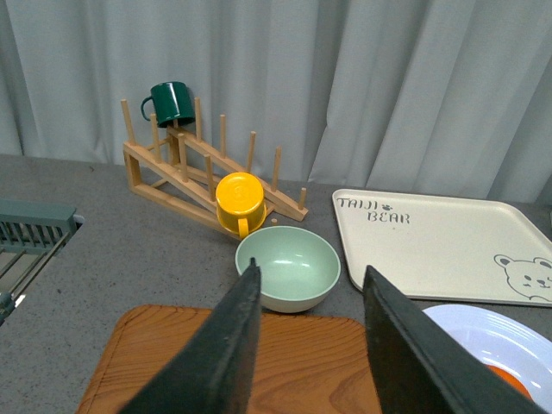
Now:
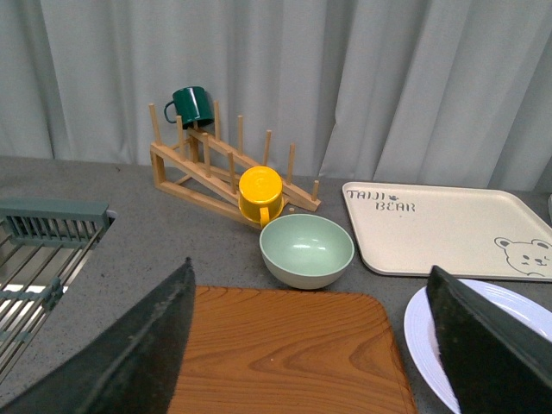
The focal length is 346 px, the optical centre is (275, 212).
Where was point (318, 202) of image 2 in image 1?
[305, 211]
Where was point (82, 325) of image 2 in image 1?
[26, 352]
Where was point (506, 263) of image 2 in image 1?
[507, 284]
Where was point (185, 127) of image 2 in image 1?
[163, 125]
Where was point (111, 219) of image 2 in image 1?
[78, 224]
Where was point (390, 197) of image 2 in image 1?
[383, 206]
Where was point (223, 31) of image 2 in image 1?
[206, 22]
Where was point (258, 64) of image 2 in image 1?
[244, 59]
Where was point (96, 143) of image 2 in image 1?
[68, 140]
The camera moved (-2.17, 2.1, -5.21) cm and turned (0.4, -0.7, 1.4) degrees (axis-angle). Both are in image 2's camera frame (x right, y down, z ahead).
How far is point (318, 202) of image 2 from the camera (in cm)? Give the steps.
In image 1: (305, 211)
Lens distortion: small
Without the rotation = (305, 211) rotated by (-0.4, 0.7, -1.4) degrees = (309, 213)
Disparity in y = 213 − 202 = 11 px
Pixels from centre = 213 − 212 = 1 px
Depth = (focal length × move down − pixels from centre × move ahead) / disparity = (346 × 2.1 − 1 × (-5.21)) / 11 = (726.6 − (-5.21)) / 11 = 731.81 / 11 = 66.5 cm
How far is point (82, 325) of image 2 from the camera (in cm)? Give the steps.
In image 1: (26, 352)
Lens distortion: small
Without the rotation = (26, 352) rotated by (-0.4, 0.7, -1.4) degrees = (35, 360)
Disparity in x = 35 − 82 = -47 px
Pixels from centre = 35 − 275 = -240 px
Depth = (focal length × move right − pixels from centre × move ahead) / disparity = (346 × (-2.17) − (-240) × (-5.21)) / (-47) = (-750.82 − 1250.4) / (-47) = -2001.22 / (-47) = 42.6 cm
